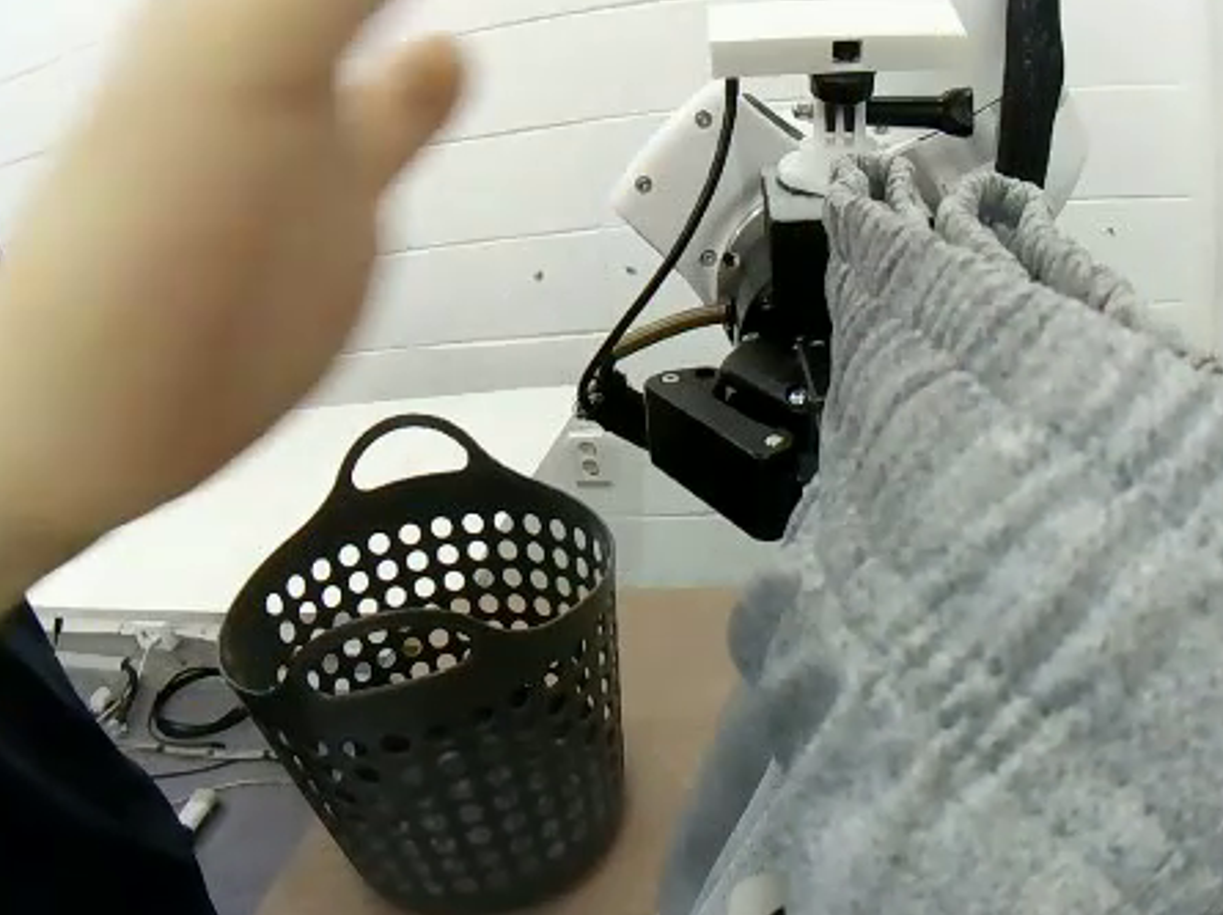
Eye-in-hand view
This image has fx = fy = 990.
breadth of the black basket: 27.8cm
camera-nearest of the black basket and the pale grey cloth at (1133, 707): the pale grey cloth
